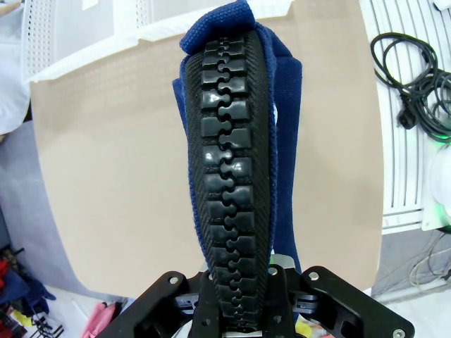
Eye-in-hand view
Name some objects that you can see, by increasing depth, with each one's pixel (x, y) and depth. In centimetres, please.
1. white plastic basket: [59, 38]; 35.0 cm
2. black coiled cable: [425, 104]; 36.7 cm
3. pink cloth: [101, 315]; 138.0 cm

